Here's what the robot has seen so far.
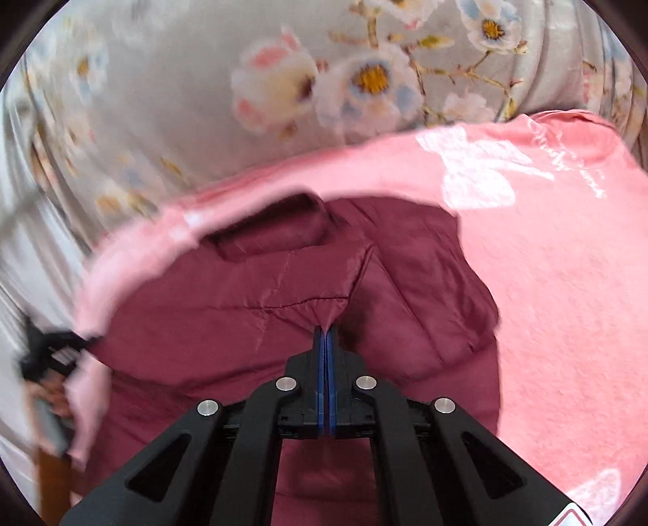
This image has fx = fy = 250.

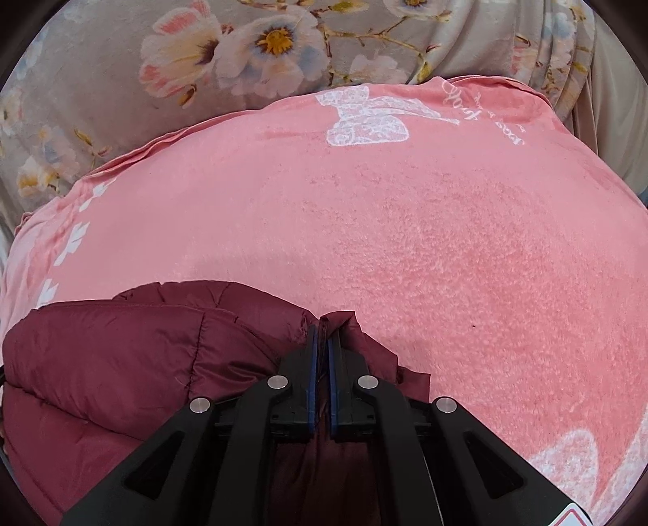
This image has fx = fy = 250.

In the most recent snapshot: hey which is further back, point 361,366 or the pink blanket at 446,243 the pink blanket at 446,243
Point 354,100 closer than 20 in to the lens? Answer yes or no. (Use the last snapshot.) yes
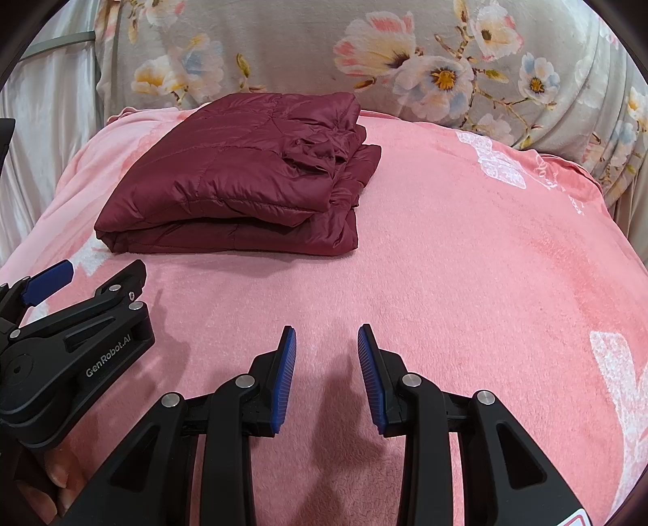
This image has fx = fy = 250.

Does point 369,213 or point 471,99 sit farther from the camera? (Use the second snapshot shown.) point 471,99
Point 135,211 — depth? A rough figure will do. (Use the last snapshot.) around 6 in
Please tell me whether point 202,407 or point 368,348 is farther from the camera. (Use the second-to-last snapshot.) point 368,348
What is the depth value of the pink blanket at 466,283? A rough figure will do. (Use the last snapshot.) around 7 in
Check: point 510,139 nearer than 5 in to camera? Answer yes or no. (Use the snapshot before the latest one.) no
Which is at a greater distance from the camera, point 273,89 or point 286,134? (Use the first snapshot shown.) point 286,134
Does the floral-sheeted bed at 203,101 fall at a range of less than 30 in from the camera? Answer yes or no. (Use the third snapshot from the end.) yes
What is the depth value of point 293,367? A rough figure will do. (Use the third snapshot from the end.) around 4 in
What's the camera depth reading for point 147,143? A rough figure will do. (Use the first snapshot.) around 16 in
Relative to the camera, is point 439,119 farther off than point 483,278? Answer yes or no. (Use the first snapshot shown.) yes
